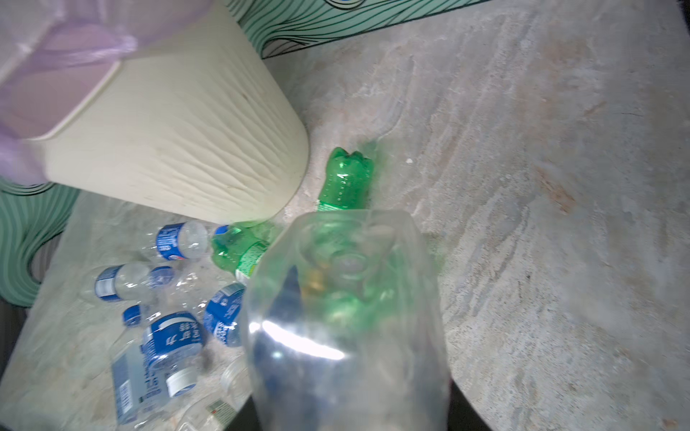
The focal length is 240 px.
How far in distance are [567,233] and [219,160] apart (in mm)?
378

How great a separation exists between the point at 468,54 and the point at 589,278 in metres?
0.315

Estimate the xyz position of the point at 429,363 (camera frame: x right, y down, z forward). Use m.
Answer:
(0.023, 0.044, 0.076)

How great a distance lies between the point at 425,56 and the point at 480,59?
0.264 feet

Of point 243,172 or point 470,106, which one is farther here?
point 470,106

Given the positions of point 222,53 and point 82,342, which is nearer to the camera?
point 222,53

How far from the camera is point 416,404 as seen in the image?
7.6 cm

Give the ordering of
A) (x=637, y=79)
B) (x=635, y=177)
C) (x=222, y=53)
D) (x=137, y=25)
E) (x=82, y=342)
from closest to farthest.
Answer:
(x=137, y=25) → (x=222, y=53) → (x=635, y=177) → (x=637, y=79) → (x=82, y=342)

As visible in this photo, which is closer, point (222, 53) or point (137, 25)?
point (137, 25)

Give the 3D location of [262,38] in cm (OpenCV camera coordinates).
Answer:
(-19.3, -34.0, 50.6)

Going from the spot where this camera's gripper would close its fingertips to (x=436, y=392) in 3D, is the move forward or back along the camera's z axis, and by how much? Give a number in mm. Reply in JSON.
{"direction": "back", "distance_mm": 28}

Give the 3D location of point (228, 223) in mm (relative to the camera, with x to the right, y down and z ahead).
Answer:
(-190, 16, 367)

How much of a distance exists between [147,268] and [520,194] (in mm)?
579

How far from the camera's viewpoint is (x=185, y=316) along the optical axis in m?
0.340

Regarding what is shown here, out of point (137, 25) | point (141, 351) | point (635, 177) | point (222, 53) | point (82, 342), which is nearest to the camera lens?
point (137, 25)

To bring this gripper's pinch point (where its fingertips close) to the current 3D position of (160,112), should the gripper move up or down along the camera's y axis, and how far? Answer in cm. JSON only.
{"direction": "up", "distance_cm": 12.5}

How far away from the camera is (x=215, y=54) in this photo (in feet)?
0.707

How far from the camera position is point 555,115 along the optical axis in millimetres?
299

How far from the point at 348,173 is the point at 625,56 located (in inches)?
14.18

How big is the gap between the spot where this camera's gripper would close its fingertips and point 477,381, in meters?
0.229

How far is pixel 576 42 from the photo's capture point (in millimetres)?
316

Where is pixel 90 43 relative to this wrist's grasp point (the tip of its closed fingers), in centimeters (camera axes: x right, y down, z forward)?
(-15.9, -14.5, 5.2)

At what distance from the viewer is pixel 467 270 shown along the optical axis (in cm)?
28.0

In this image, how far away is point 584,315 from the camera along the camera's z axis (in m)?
0.237

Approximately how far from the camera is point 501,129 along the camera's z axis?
315 millimetres

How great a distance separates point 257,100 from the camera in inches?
10.71

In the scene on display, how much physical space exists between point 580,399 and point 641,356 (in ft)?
0.213
